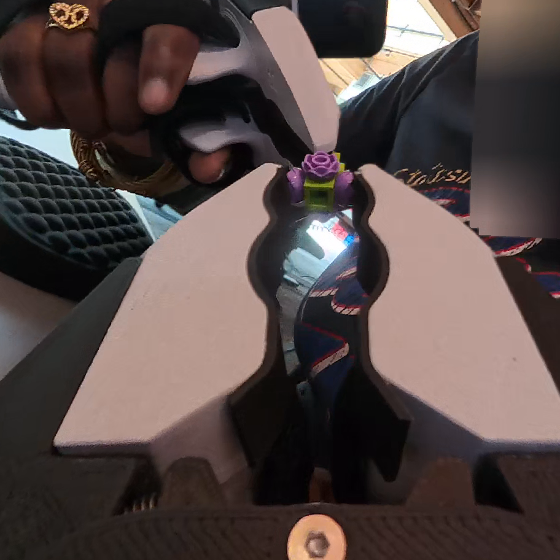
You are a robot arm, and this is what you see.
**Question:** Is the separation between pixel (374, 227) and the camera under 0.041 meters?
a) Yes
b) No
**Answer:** b

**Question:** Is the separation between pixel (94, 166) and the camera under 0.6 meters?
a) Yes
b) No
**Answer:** a

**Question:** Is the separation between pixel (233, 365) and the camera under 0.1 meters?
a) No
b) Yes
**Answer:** b

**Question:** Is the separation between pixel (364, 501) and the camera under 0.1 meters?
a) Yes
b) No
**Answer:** b

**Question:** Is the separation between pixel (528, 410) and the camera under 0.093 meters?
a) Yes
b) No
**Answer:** a

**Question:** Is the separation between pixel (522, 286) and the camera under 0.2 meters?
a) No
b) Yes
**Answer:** b

